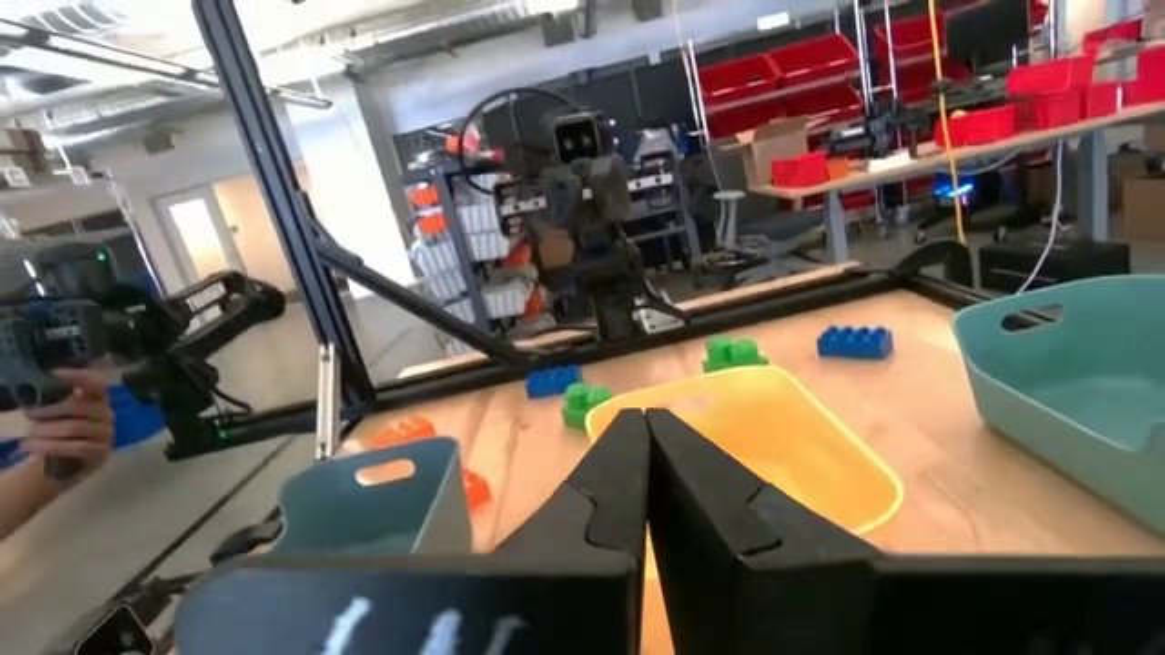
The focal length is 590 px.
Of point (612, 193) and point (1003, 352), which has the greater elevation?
It's point (612, 193).
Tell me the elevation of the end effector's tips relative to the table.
The tips are 8 inches up.
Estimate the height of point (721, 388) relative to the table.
Its height is 3 inches.
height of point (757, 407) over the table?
Its height is 2 inches.
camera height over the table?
It's 10 inches up.
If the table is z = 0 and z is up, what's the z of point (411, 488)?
Its height is 2 inches.
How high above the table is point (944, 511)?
Its height is 0 inches.
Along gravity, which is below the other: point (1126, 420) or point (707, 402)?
It's point (1126, 420).
